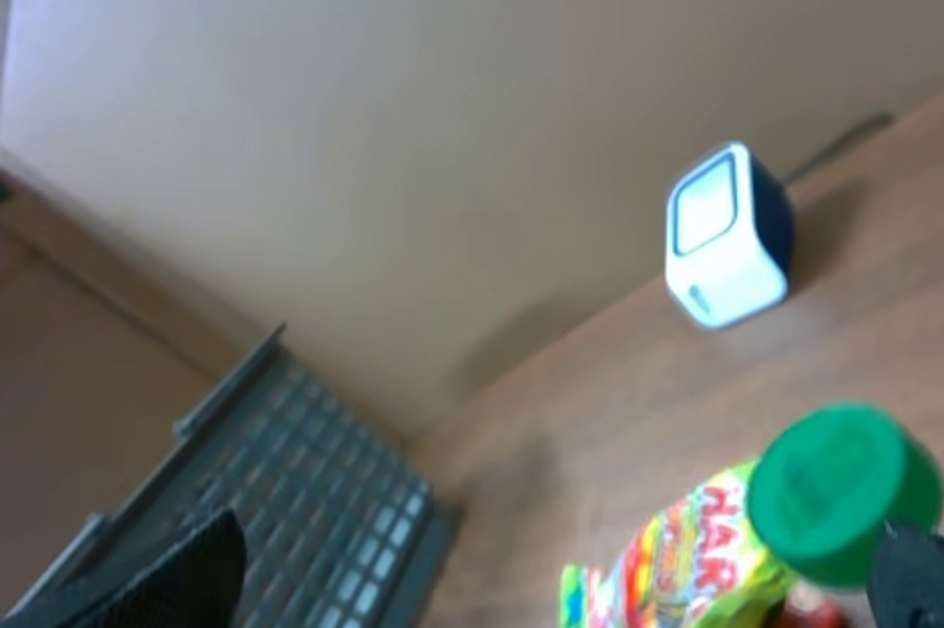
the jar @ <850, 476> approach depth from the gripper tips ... 10.6 centimetres
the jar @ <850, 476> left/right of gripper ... right
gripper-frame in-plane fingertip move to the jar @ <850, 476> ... 9.9 centimetres to the right and 7.3 centimetres down
